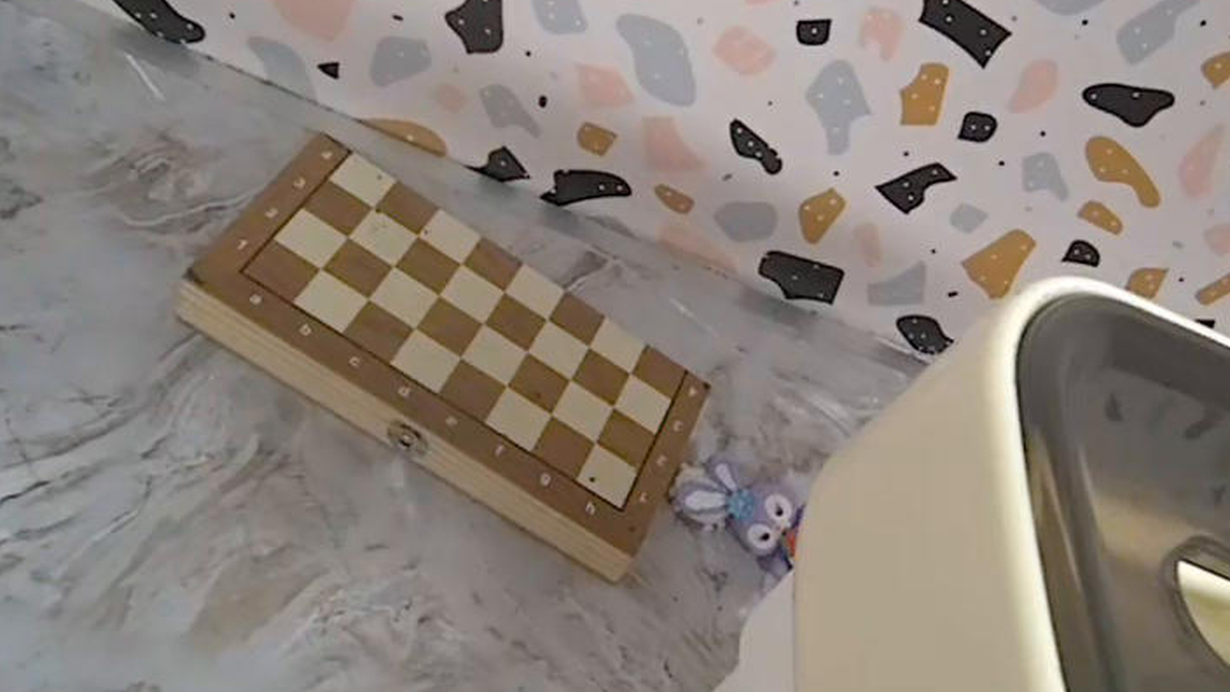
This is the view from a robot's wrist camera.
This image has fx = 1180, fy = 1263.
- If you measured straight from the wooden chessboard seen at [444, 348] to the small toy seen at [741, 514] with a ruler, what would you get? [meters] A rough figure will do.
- about 0.17 m
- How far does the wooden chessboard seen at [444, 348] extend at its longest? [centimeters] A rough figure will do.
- about 24 cm
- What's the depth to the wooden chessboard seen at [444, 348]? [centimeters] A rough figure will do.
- about 57 cm
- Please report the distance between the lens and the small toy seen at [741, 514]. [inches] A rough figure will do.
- about 24 in
